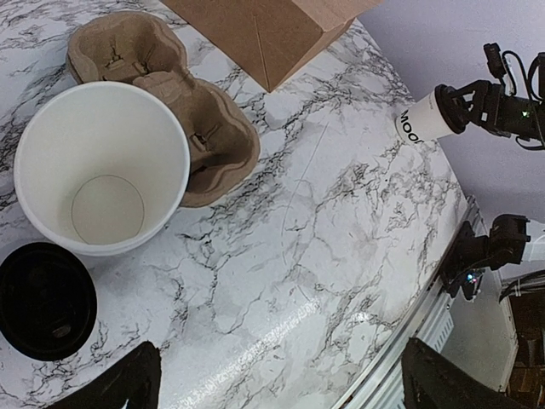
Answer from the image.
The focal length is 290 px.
the point at (339, 353) z distance from camera: 0.298m
range to the point at (334, 298): 0.314m
the point at (96, 14) z-depth: 0.251m
farther-by the point at (364, 202) vs the point at (233, 206): 0.100m
the point at (306, 341) depth value: 0.282m
the point at (339, 353) to the point at (364, 202) dist: 0.200m
distance camera to the point at (467, 344): 0.452m
